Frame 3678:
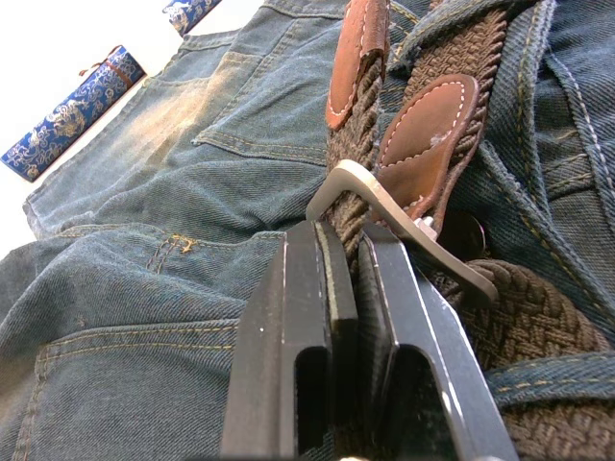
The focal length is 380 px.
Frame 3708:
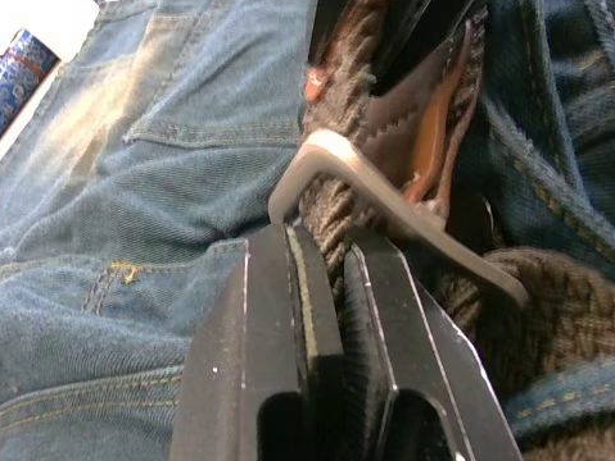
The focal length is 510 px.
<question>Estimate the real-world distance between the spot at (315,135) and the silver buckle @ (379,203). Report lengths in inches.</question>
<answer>0.7</answer>
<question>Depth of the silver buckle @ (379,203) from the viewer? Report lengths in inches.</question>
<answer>3.3</answer>
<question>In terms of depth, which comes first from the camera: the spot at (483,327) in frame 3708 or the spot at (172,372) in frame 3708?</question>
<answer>spot at (483,327) in frame 3708</answer>
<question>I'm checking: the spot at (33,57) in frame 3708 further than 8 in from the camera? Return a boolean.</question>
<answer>True</answer>
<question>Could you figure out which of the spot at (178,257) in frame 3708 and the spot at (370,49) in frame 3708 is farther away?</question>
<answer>spot at (178,257) in frame 3708</answer>
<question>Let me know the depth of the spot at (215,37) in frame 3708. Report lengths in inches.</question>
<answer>10.3</answer>
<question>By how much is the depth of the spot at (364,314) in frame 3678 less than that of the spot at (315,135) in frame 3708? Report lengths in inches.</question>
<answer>1.0</answer>
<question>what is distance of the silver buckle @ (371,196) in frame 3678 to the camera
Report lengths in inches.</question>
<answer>3.1</answer>
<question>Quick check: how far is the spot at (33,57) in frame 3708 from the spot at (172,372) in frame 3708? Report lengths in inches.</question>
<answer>18.7</answer>
